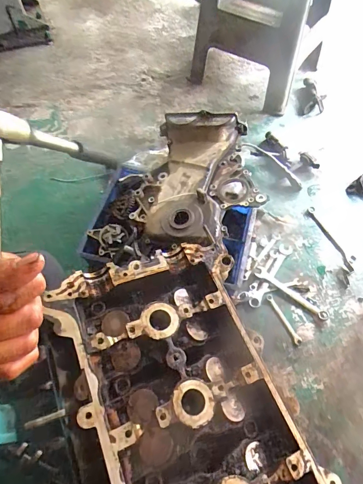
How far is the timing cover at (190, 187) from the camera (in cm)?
90.3
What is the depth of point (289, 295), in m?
0.949
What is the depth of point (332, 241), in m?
1.054
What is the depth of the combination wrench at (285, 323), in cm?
92.3
